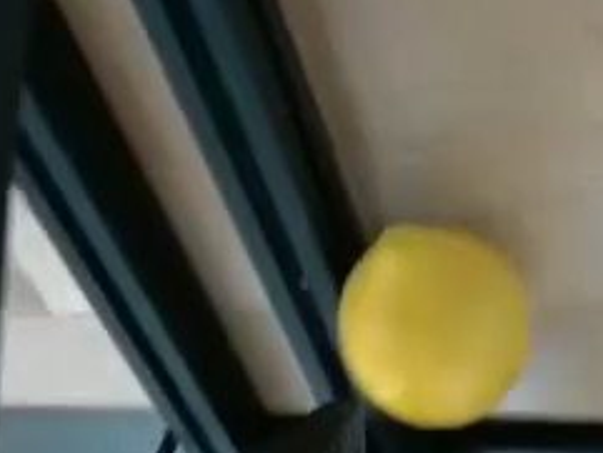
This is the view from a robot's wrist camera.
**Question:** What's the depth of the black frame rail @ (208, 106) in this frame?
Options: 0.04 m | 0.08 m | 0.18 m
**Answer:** 0.18 m

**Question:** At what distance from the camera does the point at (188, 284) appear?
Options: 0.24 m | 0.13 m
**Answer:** 0.24 m

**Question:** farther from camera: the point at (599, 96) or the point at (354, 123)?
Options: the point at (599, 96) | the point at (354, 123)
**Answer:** the point at (354, 123)

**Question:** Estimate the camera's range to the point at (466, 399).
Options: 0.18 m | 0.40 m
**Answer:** 0.18 m

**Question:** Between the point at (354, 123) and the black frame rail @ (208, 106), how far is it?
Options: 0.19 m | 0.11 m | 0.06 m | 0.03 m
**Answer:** 0.03 m

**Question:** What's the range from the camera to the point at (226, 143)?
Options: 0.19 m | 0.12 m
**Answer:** 0.19 m

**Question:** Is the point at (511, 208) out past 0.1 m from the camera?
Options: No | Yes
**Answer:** Yes

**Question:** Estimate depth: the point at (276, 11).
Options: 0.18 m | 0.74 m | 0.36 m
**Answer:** 0.18 m

